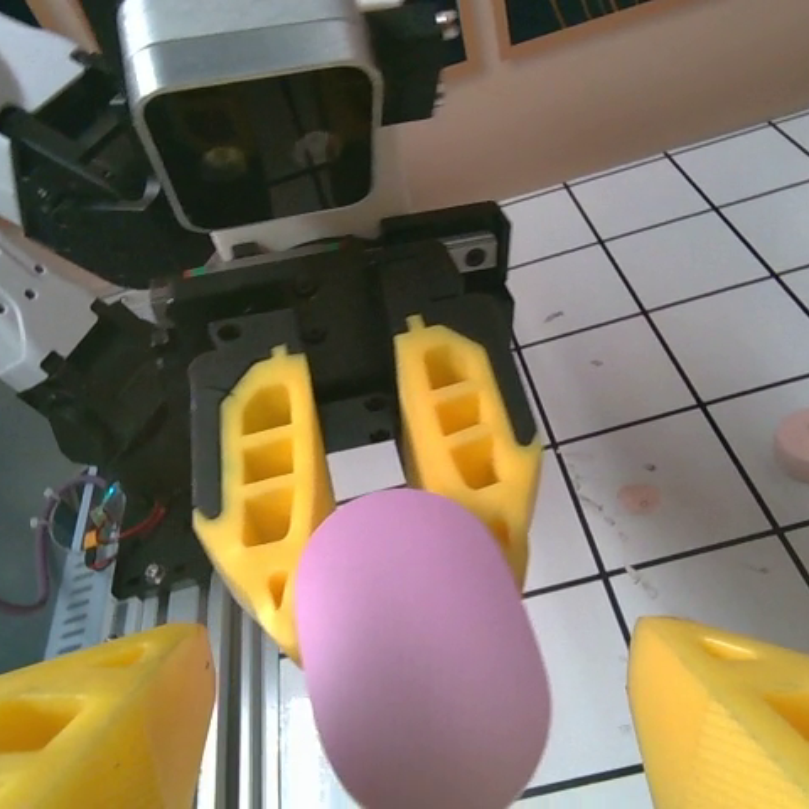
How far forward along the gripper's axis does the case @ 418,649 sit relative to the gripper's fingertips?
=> 12 millimetres.
